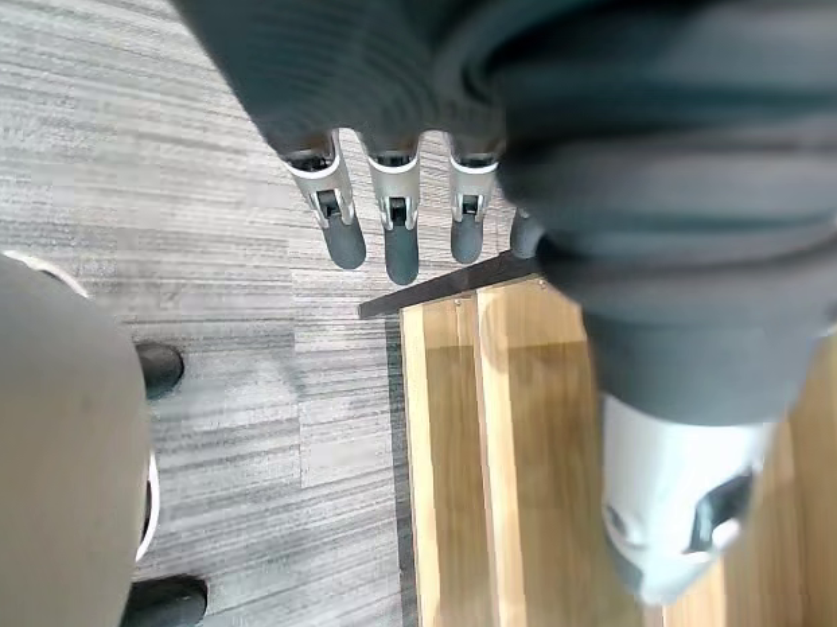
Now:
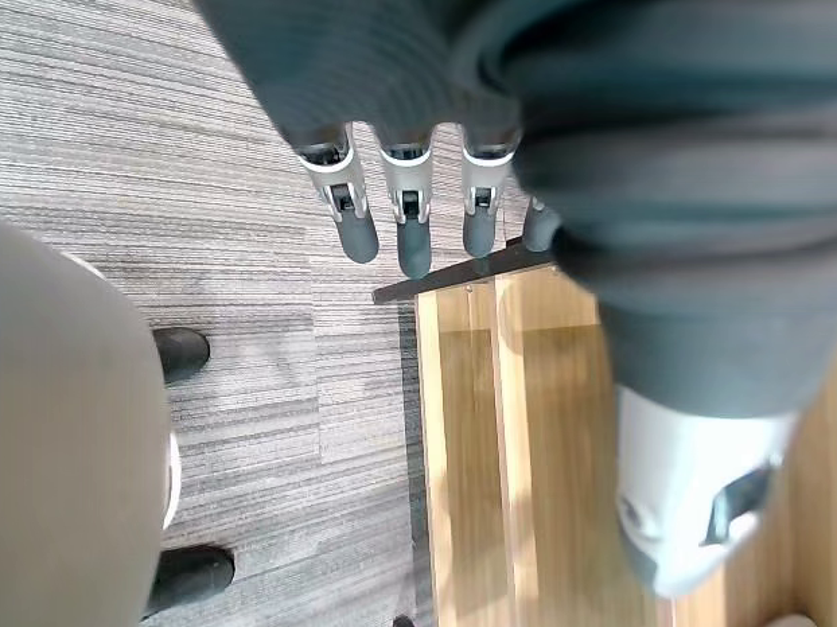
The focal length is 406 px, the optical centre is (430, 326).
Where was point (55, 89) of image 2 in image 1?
[29, 100]
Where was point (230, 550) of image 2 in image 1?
[203, 582]
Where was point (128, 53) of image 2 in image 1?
[106, 63]
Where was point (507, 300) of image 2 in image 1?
[491, 316]
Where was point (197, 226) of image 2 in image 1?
[173, 239]
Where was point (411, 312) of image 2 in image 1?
[397, 327]
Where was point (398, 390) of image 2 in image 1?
[385, 409]
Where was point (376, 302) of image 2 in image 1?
[361, 316]
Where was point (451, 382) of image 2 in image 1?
[438, 401]
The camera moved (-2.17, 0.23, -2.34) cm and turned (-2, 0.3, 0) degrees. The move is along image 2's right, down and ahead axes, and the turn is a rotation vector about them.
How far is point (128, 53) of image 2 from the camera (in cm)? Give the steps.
In image 1: (106, 63)
Lens distortion: small
Without the rotation = (106, 63) rotated by (2, -0.3, 0) degrees = (95, 41)
Disparity in x = 95 − 128 = -33 px
Pixels from centre = 95 − 430 = -335 px
Depth = (focal length × move right − pixels from centre × move ahead) / disparity = (406 × (-2.17) − (-335) × (-2.34)) / (-33) = (-881.02 − 783.9) / (-33) = -1664.92 / (-33) = 50.5 cm
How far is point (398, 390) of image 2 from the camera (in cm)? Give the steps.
In image 1: (385, 409)
Lens distortion: small
Without the rotation = (385, 409) rotated by (2, -0.3, 0) degrees = (383, 394)
Disparity in x = 383 − 398 = -15 px
Pixels from centre = 383 − 430 = -47 px
Depth = (focal length × move right − pixels from centre × move ahead) / disparity = (406 × (-2.17) − (-47) × (-2.34)) / (-15) = (-881.02 − 109.98) / (-15) = -991 / (-15) = 66.1 cm
